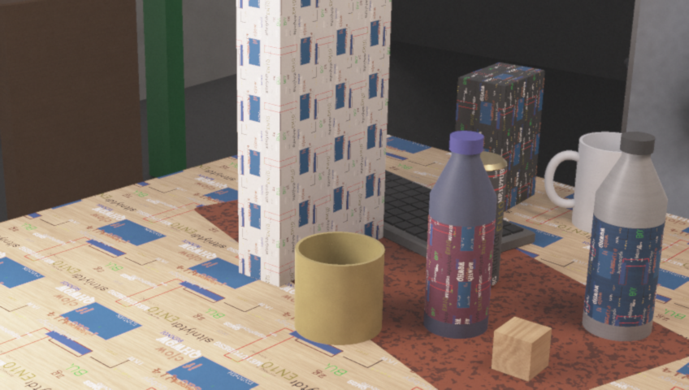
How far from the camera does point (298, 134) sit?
44.86 inches

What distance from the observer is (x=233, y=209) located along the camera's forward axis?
1379 mm

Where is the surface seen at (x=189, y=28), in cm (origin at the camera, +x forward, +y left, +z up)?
(448.6, 59.9, 64.6)

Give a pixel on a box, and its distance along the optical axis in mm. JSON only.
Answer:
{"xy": [505, 120], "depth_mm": 1338}

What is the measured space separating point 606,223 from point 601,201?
2.1 cm

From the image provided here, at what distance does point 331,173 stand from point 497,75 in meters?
0.280

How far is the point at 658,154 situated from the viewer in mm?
2541

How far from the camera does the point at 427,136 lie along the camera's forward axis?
13.104ft

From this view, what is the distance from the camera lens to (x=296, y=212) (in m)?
1.166

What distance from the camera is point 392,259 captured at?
4.087 ft

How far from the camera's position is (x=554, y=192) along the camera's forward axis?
1.346m

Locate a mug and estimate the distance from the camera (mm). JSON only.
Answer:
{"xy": [339, 289], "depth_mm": 1037}

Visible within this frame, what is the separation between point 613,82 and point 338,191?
12.322 ft

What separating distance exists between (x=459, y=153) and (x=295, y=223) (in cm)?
21.4

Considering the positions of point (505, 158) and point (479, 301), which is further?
point (505, 158)

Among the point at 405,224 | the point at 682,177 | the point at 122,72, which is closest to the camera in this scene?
the point at 405,224

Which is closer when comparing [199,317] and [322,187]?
[199,317]

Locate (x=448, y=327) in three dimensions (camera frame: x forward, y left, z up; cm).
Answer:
(107.1, -9.6, -12.3)

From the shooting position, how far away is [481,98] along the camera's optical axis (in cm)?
134.2
